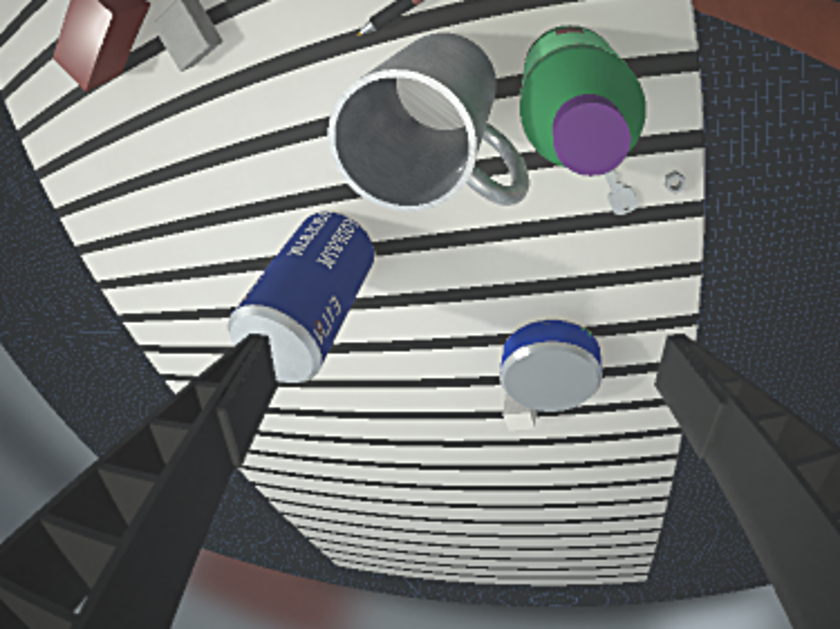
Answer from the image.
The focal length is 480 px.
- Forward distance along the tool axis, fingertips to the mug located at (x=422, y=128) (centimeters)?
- 20.8 centimeters
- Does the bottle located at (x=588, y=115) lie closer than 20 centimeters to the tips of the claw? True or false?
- True
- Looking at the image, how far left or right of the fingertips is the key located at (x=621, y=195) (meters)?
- 0.116 meters right
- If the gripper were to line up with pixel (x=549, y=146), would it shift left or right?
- Right
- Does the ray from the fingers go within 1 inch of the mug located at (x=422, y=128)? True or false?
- False
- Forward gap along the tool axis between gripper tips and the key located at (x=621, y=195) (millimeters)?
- 200 millimeters
